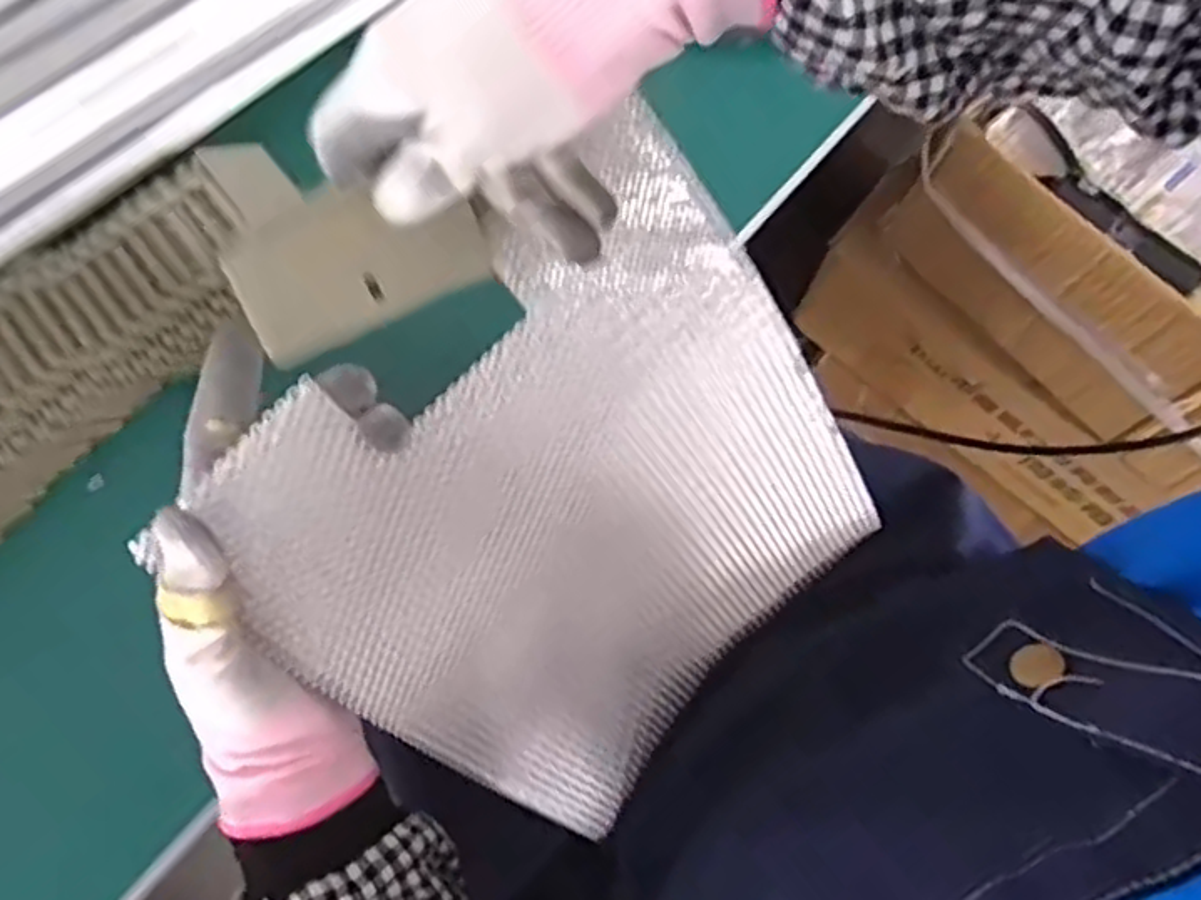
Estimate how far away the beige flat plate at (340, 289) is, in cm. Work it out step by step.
Endpoints: (242, 310), (470, 203)
Real size ≈ 8.9 cm
Size in pixels = √((470 − 242)² + (310 − 203)²) = 252 px
Focal length ≈ 950 px
Depth = focal length × real size ÷ size in pixels = 950 × 8.9 ÷ 252 = 33.6 cm
